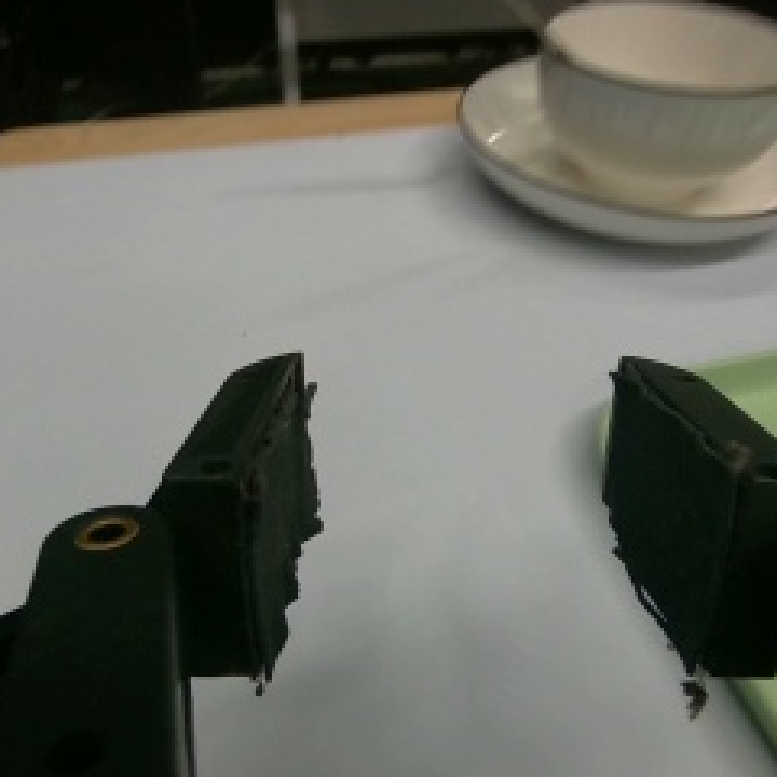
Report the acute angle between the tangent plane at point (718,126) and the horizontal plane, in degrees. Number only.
82
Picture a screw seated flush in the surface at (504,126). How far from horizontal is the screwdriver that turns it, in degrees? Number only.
63
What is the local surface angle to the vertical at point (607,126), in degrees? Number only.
10
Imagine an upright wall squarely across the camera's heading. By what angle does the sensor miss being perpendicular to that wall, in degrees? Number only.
46
